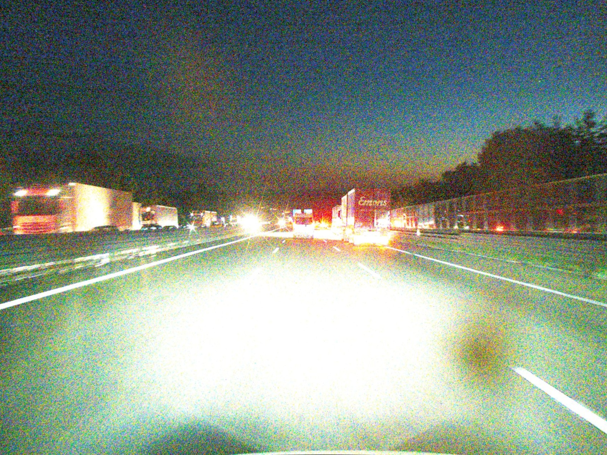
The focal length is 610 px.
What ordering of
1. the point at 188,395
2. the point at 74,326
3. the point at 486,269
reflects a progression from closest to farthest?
1. the point at 188,395
2. the point at 74,326
3. the point at 486,269

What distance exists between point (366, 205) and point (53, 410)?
37690 mm

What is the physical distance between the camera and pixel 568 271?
71.0ft

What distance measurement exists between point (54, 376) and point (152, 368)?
3.12ft

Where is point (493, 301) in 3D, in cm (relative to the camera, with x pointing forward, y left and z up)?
(1266, -397, -148)

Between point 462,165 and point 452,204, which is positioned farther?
point 462,165

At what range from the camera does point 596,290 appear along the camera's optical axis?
1530cm

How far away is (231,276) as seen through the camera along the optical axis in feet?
58.4

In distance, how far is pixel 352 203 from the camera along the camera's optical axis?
46173 millimetres

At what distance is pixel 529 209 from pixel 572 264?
31.4 feet

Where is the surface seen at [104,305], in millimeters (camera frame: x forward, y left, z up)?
(11438, 3677, -1369)

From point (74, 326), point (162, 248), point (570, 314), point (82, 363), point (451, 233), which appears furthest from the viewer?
point (451, 233)

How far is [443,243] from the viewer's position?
1665 inches

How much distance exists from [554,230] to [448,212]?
67.1ft

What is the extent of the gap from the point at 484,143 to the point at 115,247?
41.4 m

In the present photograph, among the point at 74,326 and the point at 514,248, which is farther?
the point at 514,248

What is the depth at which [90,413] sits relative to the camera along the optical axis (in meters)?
5.03

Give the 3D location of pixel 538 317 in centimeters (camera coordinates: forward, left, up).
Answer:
(1065, -412, -150)

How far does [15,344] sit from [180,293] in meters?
5.82

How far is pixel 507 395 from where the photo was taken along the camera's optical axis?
5570mm

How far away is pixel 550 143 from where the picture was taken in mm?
38156

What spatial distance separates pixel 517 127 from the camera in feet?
176
